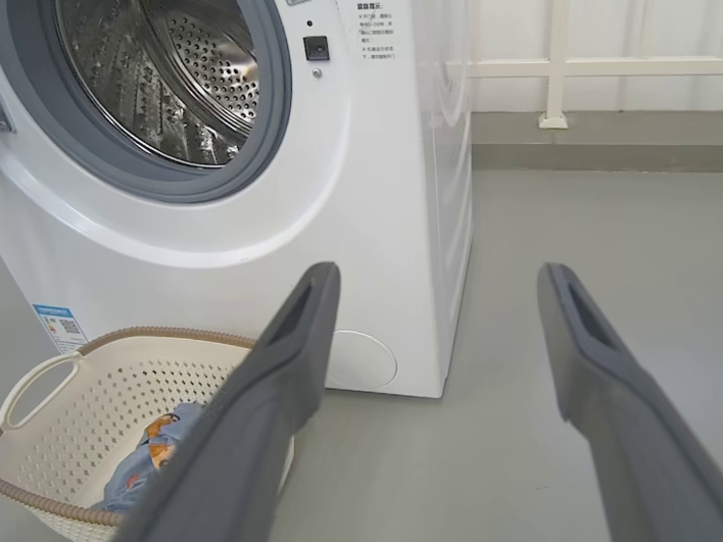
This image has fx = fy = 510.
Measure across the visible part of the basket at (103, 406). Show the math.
Physical span: about 21.6 cm
Opposite edges: (28, 508), (161, 328)
Apparent span = sqrt((161 - 28)^2 + (508 - 328)^2) = 224 px
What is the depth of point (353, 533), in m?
0.51
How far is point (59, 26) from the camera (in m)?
0.55
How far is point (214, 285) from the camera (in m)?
0.60
